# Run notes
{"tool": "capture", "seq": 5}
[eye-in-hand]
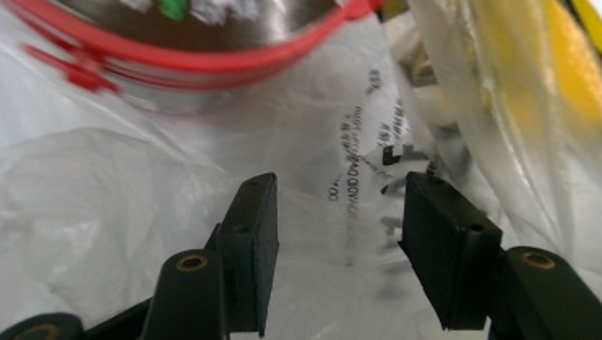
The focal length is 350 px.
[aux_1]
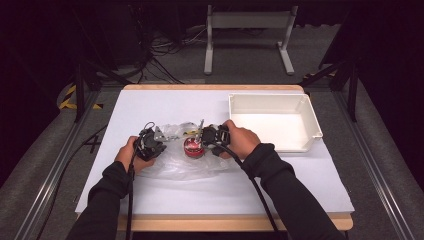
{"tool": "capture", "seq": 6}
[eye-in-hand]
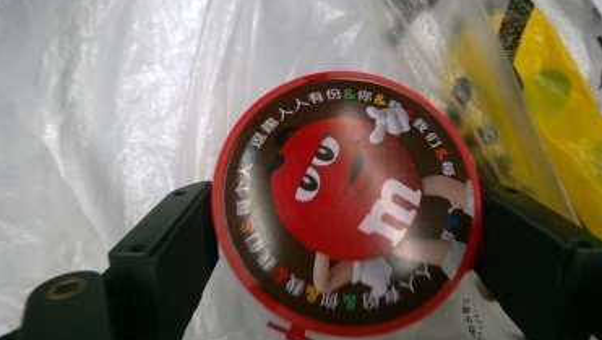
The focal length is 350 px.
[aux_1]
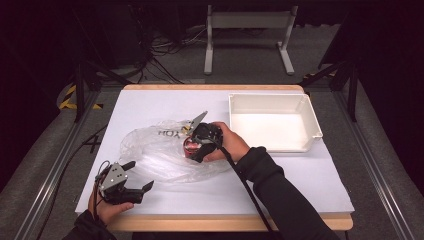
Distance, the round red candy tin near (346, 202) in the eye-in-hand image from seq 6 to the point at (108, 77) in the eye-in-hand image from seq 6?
150 mm.
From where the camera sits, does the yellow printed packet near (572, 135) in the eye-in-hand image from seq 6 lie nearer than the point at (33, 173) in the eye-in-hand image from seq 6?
Yes.
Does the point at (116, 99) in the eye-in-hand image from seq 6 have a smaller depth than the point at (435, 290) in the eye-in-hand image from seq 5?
No.
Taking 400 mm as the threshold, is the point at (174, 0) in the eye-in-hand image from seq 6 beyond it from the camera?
No.
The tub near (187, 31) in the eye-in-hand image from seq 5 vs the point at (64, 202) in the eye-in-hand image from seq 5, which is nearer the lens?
The tub near (187, 31) in the eye-in-hand image from seq 5.
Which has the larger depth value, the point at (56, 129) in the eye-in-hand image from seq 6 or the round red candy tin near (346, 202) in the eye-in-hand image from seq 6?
The point at (56, 129) in the eye-in-hand image from seq 6.
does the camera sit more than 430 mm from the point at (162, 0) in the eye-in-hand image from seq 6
No.
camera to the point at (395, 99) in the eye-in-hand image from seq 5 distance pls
132 mm.
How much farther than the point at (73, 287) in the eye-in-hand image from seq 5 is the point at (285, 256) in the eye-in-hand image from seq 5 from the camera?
30 mm.
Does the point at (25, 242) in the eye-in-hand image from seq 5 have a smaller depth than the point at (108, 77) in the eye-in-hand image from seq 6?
Yes.
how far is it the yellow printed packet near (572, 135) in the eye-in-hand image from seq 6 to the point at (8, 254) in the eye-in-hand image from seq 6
202 mm.
